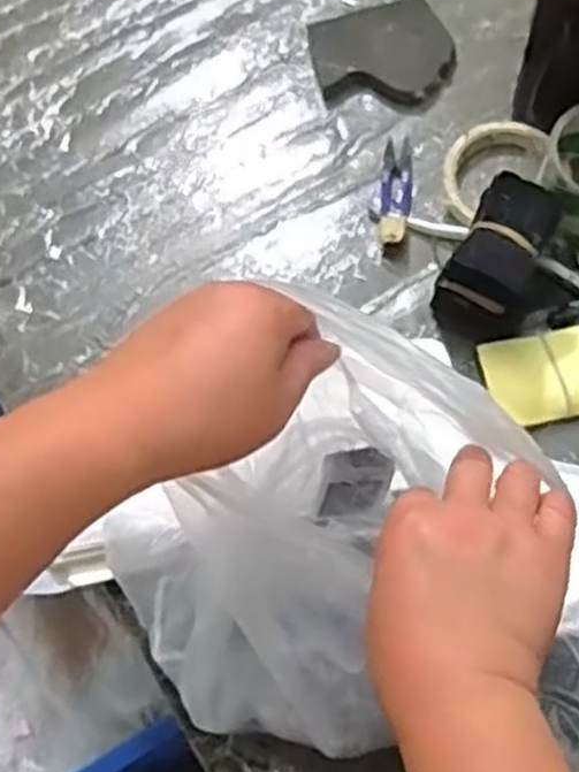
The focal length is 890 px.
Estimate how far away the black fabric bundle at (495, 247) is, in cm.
58.2
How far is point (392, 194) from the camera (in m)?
0.641
